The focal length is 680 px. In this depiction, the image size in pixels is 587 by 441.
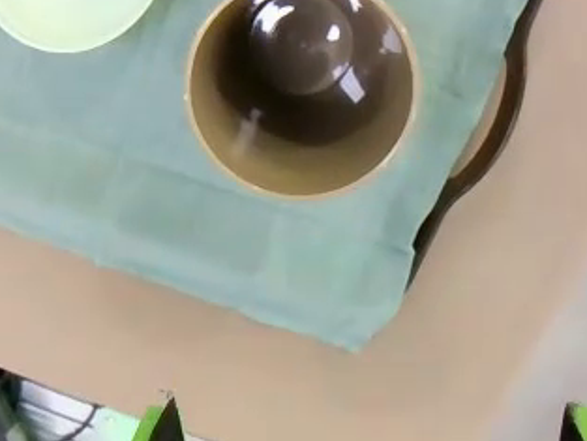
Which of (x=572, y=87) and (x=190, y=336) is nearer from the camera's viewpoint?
(x=572, y=87)

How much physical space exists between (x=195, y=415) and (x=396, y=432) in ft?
0.510

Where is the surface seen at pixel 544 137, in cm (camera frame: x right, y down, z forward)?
(16.2, -5.4, 41.6)

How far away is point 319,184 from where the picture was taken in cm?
28.1

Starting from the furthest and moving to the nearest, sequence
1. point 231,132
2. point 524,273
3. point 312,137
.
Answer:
point 524,273 → point 312,137 → point 231,132

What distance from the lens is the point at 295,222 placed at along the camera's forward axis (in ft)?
1.410

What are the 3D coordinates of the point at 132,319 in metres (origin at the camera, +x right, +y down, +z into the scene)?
(-0.115, 0.070, 0.472)

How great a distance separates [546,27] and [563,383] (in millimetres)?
1382

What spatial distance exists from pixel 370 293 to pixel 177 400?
177 millimetres

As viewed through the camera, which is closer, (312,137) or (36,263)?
(312,137)

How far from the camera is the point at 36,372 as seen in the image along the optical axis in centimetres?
49.1

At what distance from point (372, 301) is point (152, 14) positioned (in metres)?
0.227

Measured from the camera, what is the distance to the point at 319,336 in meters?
0.472

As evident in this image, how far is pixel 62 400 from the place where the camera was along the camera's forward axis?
674 millimetres

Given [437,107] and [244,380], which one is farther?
[244,380]

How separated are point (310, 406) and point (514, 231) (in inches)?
7.81

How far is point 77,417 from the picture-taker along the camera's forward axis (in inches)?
26.80

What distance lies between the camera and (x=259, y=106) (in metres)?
0.350

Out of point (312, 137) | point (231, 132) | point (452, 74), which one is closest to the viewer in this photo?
point (231, 132)

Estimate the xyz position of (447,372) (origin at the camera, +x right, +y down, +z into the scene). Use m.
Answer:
(0.112, 0.113, 0.485)

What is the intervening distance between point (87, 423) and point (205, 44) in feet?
1.767

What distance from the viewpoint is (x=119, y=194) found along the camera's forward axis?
42.5cm

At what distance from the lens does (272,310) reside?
1.510 feet
